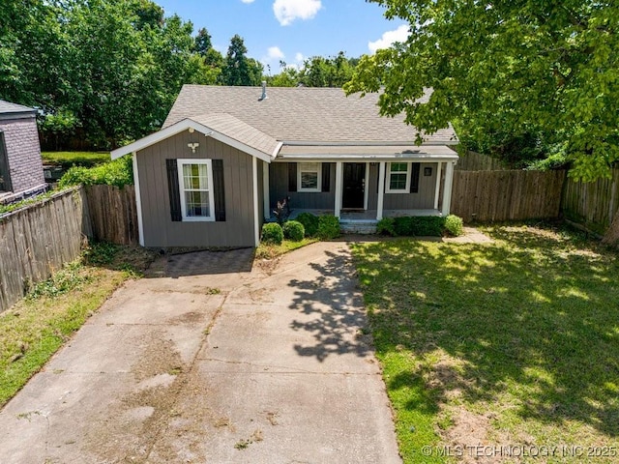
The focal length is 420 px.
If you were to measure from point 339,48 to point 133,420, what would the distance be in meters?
40.3

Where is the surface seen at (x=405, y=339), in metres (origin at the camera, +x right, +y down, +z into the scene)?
(1.63, 1.82, 7.16)

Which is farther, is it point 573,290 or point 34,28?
point 34,28

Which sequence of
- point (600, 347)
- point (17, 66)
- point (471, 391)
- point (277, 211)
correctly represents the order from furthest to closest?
point (17, 66) > point (277, 211) > point (600, 347) > point (471, 391)

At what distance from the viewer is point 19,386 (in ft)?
19.1

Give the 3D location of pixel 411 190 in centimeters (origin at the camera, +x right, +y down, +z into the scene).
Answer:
(364, -147, 1515)

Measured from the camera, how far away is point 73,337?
721cm

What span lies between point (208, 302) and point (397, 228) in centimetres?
704

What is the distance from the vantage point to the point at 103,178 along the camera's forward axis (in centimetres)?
1157

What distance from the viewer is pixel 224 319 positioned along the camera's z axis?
798 cm

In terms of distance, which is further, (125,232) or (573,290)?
(125,232)

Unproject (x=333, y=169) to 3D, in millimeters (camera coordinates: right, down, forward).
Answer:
(834, -2197, 14938)

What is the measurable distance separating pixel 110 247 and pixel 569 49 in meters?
12.4

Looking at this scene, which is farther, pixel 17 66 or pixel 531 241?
pixel 17 66

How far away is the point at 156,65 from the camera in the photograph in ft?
71.4

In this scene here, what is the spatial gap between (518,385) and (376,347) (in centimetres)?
212

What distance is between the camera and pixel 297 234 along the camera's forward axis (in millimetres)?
12602

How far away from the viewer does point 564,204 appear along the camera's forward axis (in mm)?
15102

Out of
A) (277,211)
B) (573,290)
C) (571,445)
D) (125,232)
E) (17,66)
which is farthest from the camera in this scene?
(17,66)

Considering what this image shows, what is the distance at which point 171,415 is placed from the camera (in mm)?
5363

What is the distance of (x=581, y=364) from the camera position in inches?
253

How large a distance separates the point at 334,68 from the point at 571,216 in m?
29.3

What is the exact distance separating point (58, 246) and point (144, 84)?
1417cm
